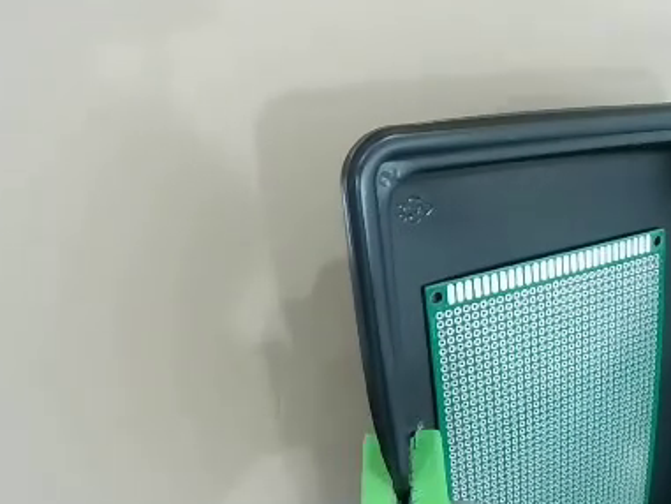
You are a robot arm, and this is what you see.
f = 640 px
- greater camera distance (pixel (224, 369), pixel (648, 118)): pixel (224, 369)
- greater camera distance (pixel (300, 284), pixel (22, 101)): pixel (300, 284)
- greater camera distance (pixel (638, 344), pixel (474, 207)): pixel (638, 344)
